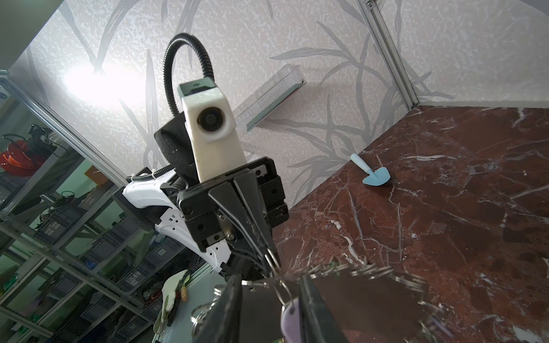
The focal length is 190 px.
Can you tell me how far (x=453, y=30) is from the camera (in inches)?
19.30

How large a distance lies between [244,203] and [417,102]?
2.816 feet

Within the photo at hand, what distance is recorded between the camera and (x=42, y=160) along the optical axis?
1828 millimetres

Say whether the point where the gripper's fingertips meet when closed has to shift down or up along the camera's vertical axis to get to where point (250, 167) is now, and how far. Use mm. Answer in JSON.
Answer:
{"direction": "up", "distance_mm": 56}

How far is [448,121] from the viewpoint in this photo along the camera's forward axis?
21.32 inches

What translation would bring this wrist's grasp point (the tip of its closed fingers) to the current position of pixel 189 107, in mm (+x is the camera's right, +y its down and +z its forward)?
(-55, -95, 45)

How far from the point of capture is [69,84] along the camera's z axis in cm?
63.5

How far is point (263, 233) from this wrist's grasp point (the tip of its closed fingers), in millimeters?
41

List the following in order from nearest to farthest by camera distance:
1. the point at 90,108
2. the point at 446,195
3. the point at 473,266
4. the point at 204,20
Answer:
the point at 473,266 < the point at 446,195 < the point at 204,20 < the point at 90,108

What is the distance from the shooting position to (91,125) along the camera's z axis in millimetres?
679

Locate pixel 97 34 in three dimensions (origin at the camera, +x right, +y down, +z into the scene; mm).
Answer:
(-528, -406, 601)

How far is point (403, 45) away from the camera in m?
0.636

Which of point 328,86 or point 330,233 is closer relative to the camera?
point 330,233

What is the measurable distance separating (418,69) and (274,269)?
0.816 m

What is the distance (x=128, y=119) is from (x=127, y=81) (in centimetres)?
11.9

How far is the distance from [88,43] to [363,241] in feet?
3.160

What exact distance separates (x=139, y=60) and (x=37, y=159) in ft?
6.963

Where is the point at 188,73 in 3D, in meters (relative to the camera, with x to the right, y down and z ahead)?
(-0.268, -0.317, 0.660)

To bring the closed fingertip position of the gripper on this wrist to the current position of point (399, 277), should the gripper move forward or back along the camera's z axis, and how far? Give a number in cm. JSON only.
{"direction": "forward", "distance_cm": 2.9}

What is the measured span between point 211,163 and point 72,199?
2.719 m

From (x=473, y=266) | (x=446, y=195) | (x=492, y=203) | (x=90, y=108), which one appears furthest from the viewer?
(x=90, y=108)

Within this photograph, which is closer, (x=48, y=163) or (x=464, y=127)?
(x=464, y=127)

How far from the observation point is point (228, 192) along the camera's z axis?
166 millimetres

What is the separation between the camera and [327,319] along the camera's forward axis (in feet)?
0.215

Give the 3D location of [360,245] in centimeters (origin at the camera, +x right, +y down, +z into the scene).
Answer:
(21.7, 16.0, 45.1)

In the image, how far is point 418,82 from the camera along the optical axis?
677 millimetres

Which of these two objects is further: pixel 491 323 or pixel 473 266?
pixel 473 266
